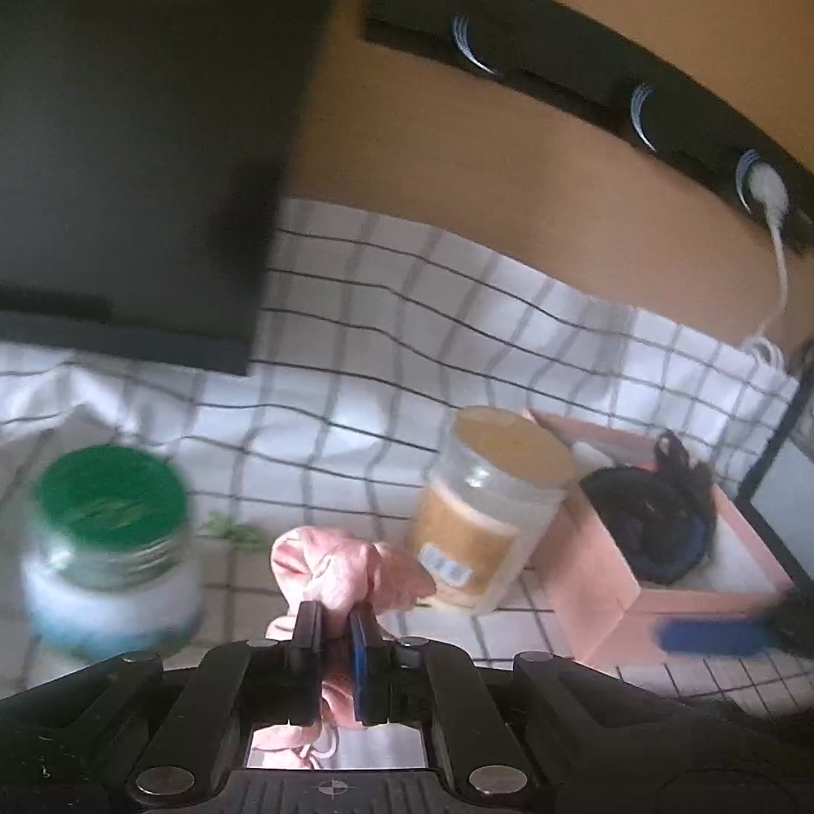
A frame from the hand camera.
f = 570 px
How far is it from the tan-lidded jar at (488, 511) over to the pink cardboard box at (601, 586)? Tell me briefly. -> ~9 cm
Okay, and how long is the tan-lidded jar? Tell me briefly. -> I make the tan-lidded jar about 12 cm.
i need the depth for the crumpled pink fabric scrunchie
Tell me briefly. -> Its depth is about 15 cm.
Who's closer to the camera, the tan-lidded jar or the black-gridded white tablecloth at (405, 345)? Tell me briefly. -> Pretty sure it's the tan-lidded jar.
